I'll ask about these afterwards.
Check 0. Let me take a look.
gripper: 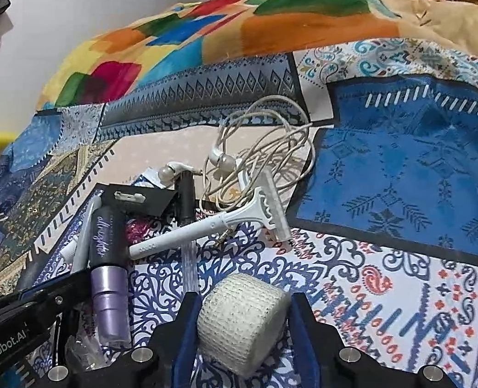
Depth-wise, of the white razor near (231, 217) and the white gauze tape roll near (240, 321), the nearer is the white gauze tape roll.
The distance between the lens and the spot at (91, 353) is 13.4 cm.
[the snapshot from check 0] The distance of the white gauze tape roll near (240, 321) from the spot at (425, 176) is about 15.0 cm.
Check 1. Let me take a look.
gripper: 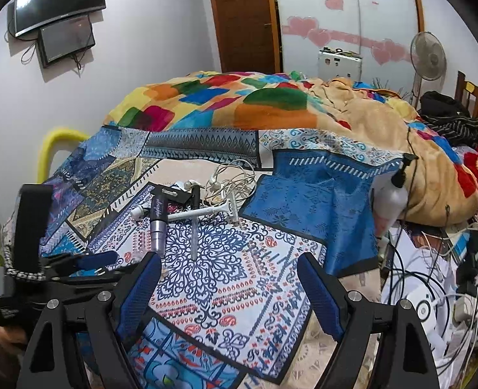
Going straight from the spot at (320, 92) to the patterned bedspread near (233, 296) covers 87.4 cm.
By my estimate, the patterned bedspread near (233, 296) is 19.3 cm from the camera.
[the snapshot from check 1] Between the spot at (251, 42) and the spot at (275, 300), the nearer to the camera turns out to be the spot at (275, 300).
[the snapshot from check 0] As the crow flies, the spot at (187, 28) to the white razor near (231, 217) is 56.6 cm.
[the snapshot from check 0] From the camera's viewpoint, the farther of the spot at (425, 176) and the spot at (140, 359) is the spot at (425, 176).
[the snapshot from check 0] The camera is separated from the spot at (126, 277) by 15.4 cm.
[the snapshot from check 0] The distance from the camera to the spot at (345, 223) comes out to 15.2 cm.
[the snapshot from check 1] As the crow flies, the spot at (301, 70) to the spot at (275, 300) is 199.9 cm.
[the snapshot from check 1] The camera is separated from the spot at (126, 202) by 31.7 cm.
